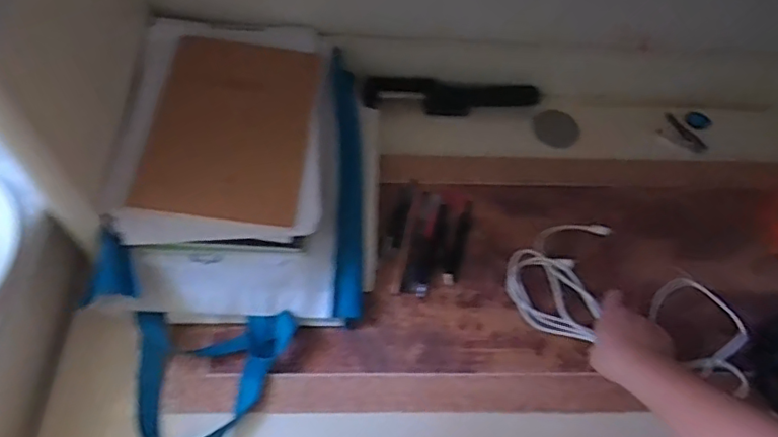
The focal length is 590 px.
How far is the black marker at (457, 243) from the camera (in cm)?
73.6
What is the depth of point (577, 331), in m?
0.65
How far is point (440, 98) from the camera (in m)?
0.81
